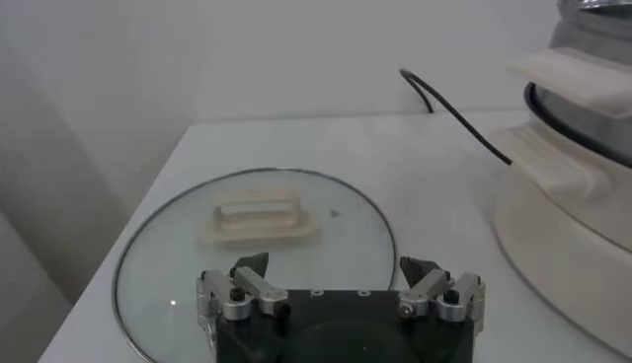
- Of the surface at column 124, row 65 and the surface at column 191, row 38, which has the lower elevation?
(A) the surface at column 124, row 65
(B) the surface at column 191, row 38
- A
